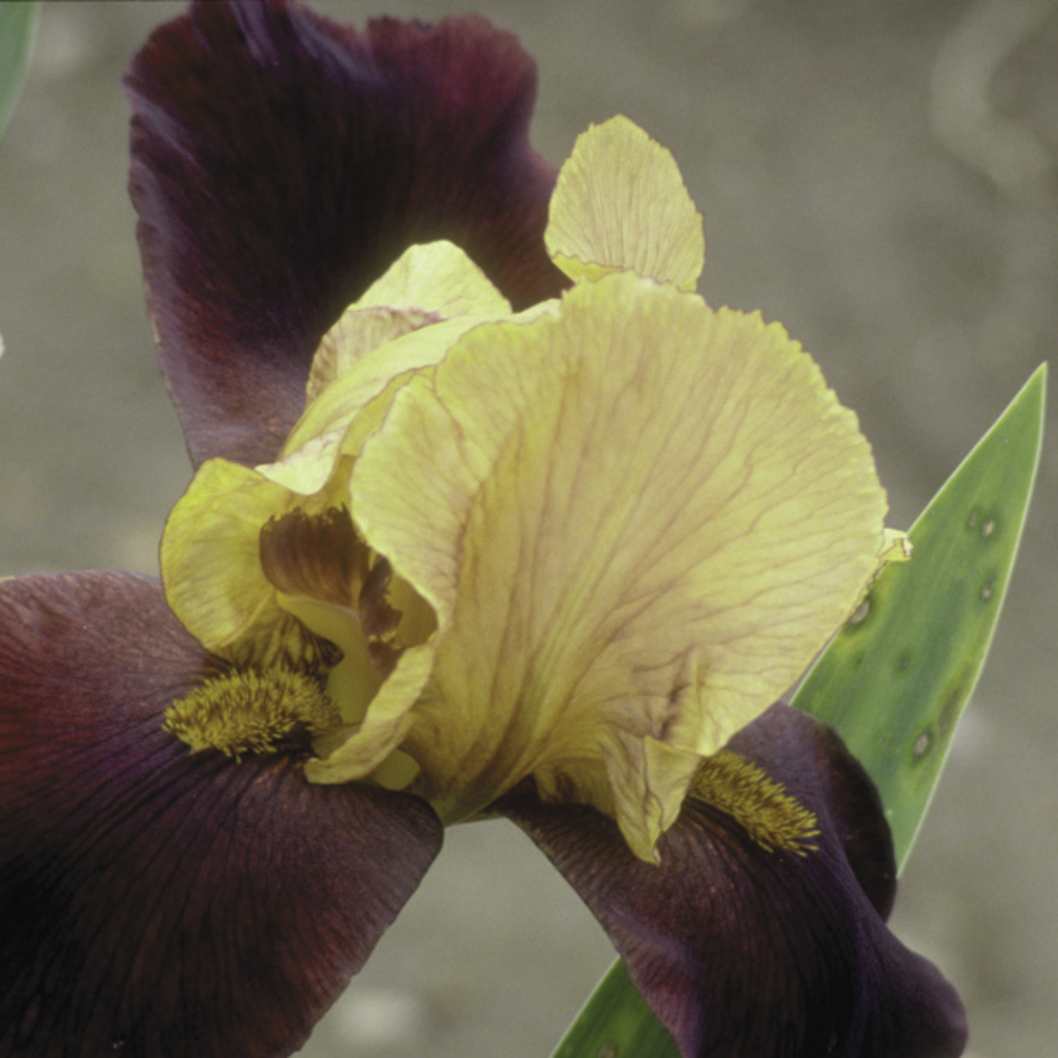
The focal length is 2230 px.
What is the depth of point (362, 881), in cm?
23.8
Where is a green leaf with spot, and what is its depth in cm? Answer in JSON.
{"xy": [879, 722], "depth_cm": 29.9}
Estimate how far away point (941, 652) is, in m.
0.300
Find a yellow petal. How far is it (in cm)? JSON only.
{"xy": [612, 543], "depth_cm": 23.4}
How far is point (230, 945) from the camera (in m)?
0.230
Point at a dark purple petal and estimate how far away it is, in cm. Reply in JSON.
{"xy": [74, 891], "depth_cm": 23.0}
